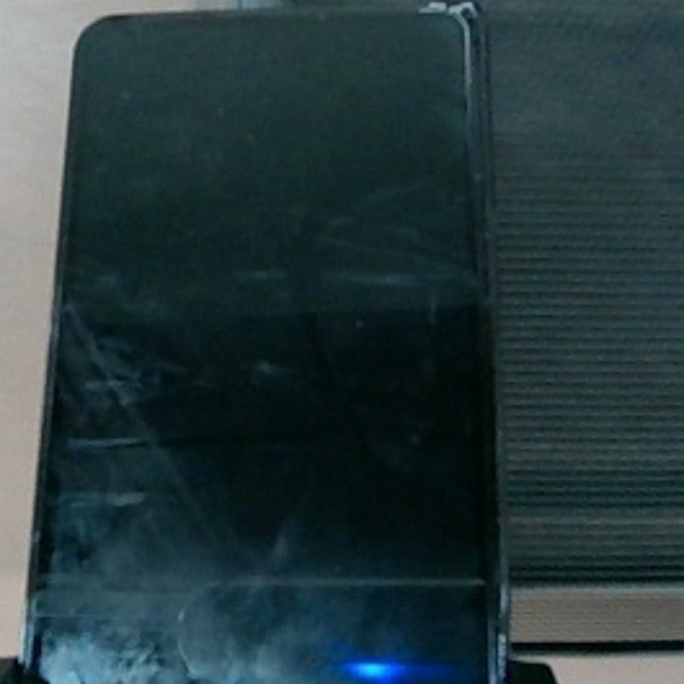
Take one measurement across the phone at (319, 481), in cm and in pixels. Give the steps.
Real size ≈ 6.9 cm
Edges: (40, 481), (494, 481)
Size in pixels = 494 - 40 = 454 px
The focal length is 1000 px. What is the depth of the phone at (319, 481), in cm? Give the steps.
Depth = focal length · real size / size in pixels = 1000 · 6.9 / 454 = 15.2 cm
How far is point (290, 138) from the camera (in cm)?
16.9
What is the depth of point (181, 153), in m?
0.17
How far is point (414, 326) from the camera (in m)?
0.16
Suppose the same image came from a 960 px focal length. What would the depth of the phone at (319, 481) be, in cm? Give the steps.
Depth = focal length · real size / size in pixels = 960 · 6.9 / 454 = 14.6 cm
